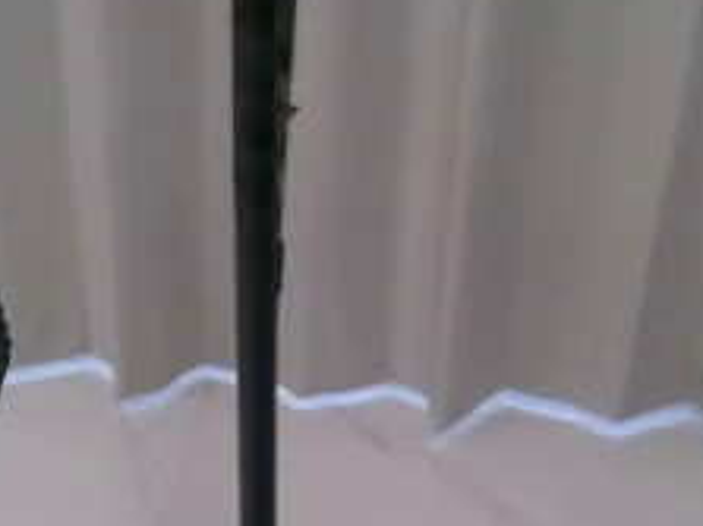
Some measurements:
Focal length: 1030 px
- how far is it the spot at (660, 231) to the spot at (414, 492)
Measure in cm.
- 42.6 cm.
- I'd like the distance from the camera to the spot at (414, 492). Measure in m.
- 1.211 m.
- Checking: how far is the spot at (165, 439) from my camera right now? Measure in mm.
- 1267 mm.
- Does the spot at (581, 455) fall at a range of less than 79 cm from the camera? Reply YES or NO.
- NO.
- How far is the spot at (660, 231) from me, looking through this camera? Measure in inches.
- 48.7 in.
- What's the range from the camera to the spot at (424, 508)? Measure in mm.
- 1188 mm.
